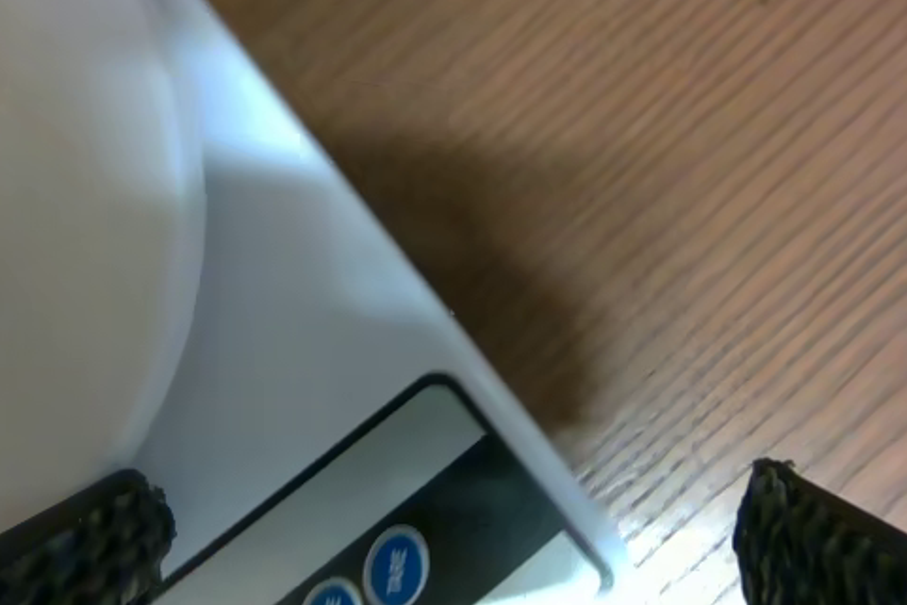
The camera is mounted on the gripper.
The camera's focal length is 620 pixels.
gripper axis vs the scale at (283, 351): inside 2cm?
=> No
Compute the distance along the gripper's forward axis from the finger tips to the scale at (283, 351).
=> 1.4cm forward.
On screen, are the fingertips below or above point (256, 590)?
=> Above.
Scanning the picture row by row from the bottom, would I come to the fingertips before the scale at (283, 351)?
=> Yes.
